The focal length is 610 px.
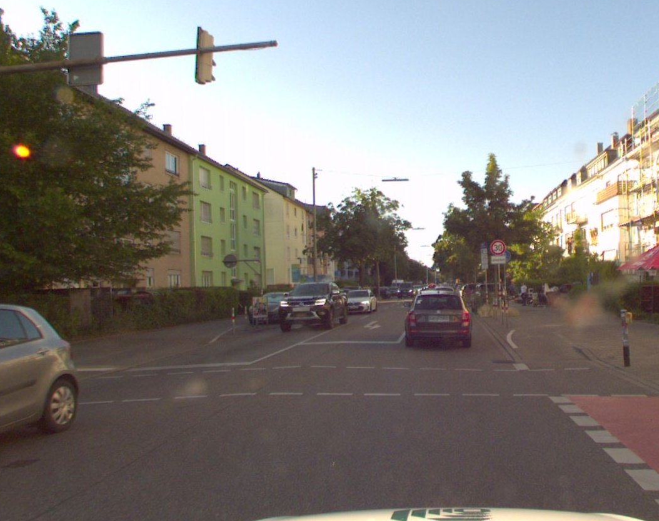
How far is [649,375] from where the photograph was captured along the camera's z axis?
960 cm

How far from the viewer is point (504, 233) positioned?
27.5 m

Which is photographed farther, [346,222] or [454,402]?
[346,222]

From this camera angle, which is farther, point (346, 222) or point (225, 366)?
point (346, 222)

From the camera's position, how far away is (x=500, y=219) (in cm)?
2697

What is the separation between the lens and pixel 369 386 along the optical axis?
9.14m

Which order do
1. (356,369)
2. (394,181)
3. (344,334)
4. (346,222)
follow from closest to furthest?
(356,369)
(344,334)
(394,181)
(346,222)

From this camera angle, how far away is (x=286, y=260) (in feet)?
249

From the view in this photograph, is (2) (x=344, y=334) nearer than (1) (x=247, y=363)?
No

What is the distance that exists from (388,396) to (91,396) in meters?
3.71

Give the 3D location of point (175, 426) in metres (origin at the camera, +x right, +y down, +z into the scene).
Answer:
(-1.62, 1.81, 7.02)

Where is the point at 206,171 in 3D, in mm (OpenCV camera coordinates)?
(-9457, -7172, 52221)

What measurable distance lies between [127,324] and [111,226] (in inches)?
205

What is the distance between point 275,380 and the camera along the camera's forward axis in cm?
1005

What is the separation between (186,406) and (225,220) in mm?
47708

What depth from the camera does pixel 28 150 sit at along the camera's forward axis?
18.1 meters

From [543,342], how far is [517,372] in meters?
4.83

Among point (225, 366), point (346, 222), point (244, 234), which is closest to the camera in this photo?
point (225, 366)

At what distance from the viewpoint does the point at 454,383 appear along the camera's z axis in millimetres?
9497

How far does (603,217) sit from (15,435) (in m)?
45.3

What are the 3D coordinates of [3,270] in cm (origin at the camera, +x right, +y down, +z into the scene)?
(-880, 30, 1871)

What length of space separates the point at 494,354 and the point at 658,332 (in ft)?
17.9

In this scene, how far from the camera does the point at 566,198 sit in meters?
63.1
